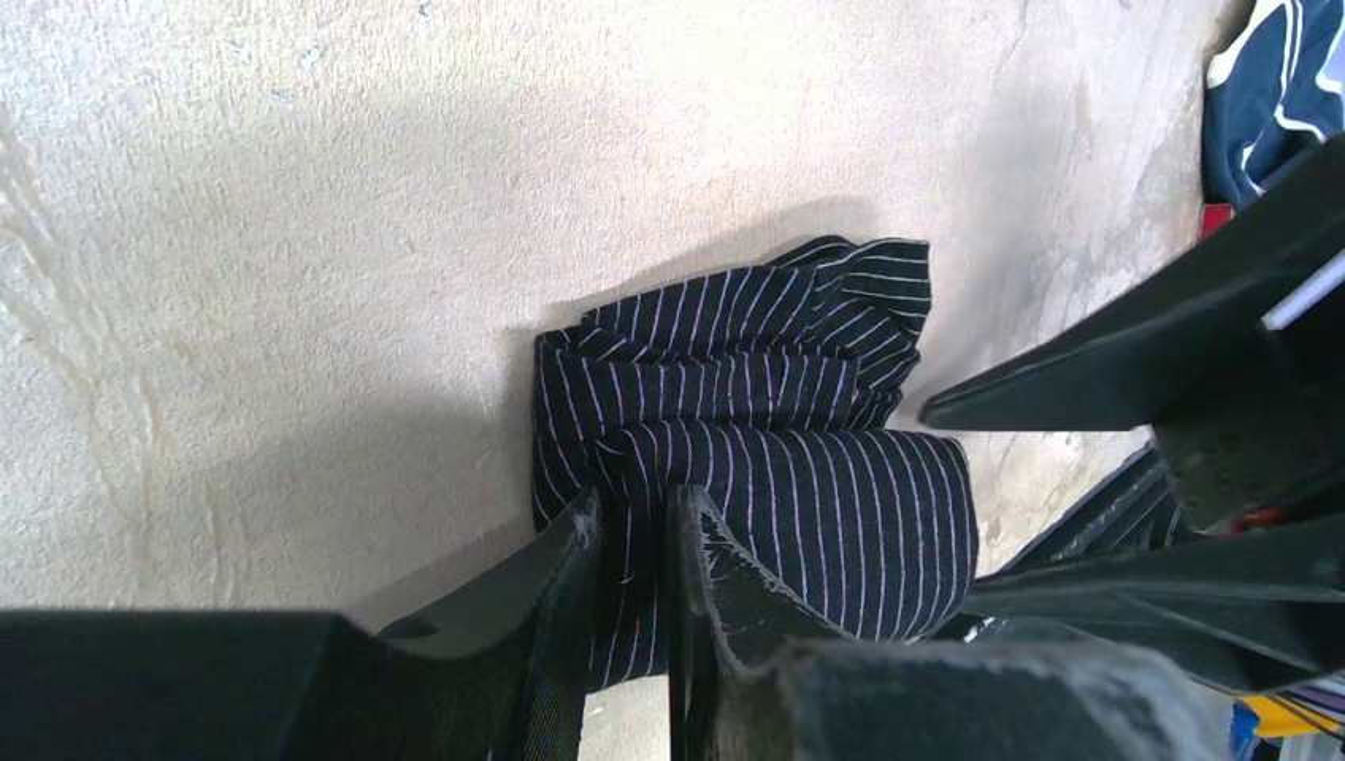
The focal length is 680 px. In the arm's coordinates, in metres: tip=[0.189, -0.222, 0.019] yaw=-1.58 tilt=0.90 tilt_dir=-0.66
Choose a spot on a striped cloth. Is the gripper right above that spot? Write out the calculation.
Striped cloth: at (720, 381)
Going straight down, the gripper lands at: (646, 502)
Offset right in the picture ≈ 0.023 m
Offset up in the picture ≈ 0.024 m
Picture right, in the arm's axes = (cos(yaw), sin(yaw)) = (cos(-1.58), sin(-1.58)) = (-0.009, -1.000)
Picture up, in the arm's axes = (-sin(yaw), cos(yaw)) = (1.000, -0.009)
Move = offset right · picture right + offset up · picture up = 0.023 · (-0.009, -1.000) + 0.024 · (1.000, -0.009) = (0.024, -0.023) m
Goal = tip + move = (0.189, -0.222) + (0.024, -0.023) = (0.213, -0.245) m
Distance to move = √(0.024² + (-0.023)²) = 0.033 m
Lined up (within 0.02 m)? 0.033 ≥ 0.02, so no
